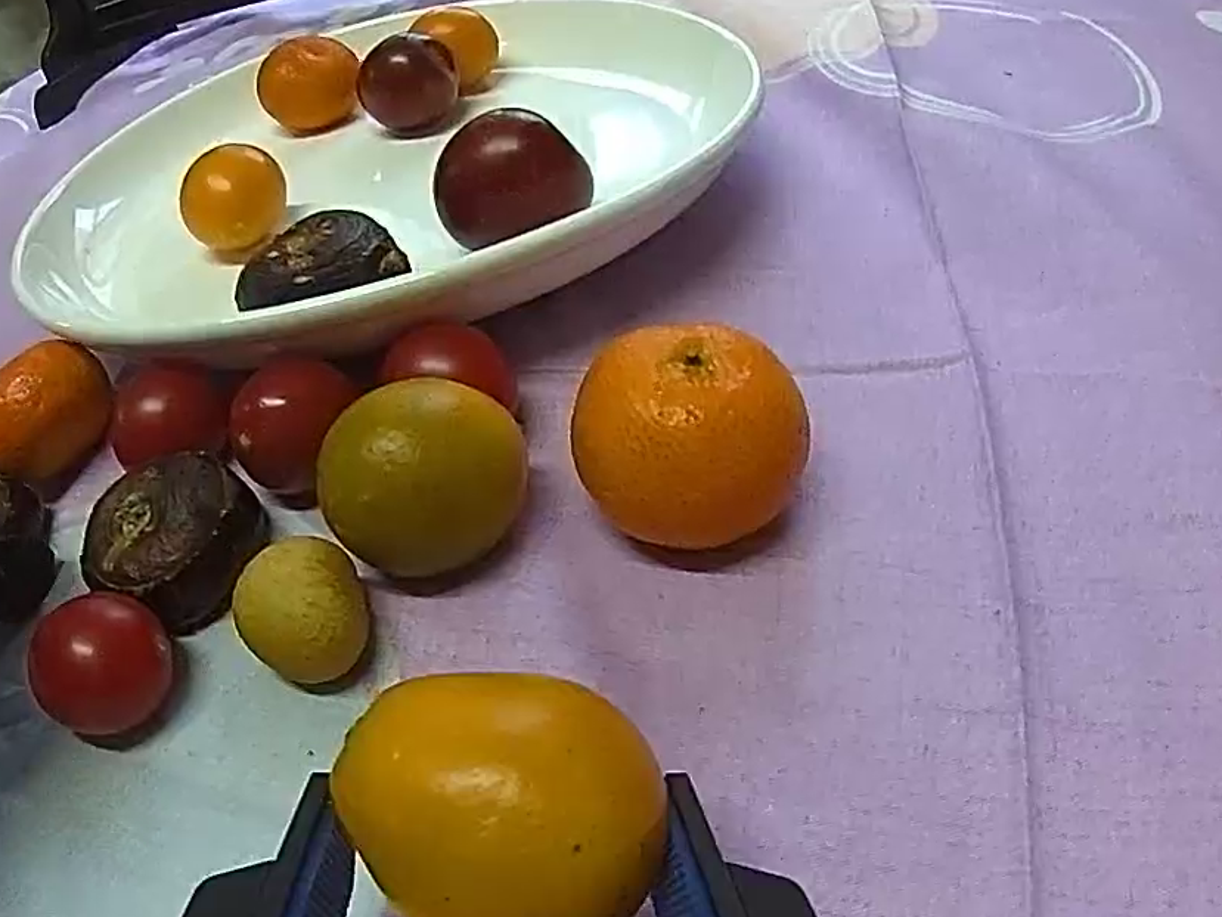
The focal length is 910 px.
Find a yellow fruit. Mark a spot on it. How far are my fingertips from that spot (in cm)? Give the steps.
Where the fingertips would meet: at (510, 818), depth ≈ 12.9 cm
Yellow fruit: at (501, 805), depth ≈ 9.7 cm
Ahead = object depth − fingertip depth = 9.7 − 12.9 = -3.2 cm
Right of the fingertips ≈ -0.1 cm
Down from the fingertips ≈ -1.1 cm
Total distance = √(ahead² + right² + down²) = √((-3.2)² + (-0.1)² + (-1.1)²) = 3.4 cm
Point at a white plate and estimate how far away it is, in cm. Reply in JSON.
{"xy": [648, 86], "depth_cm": 29.4}
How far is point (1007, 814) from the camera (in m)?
0.12
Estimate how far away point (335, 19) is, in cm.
45.9
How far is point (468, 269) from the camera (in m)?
0.19
